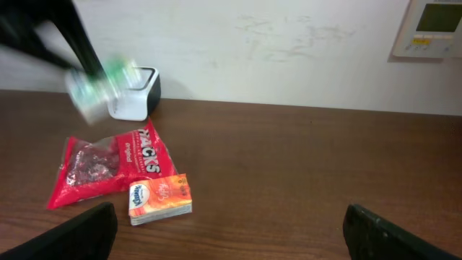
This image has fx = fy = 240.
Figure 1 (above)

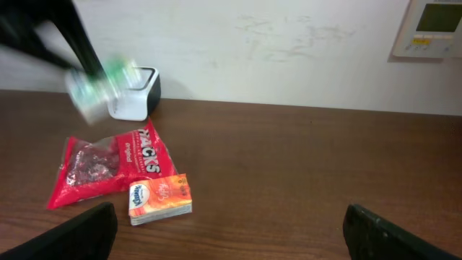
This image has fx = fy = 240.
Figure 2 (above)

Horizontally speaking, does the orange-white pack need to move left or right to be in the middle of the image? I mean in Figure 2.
right

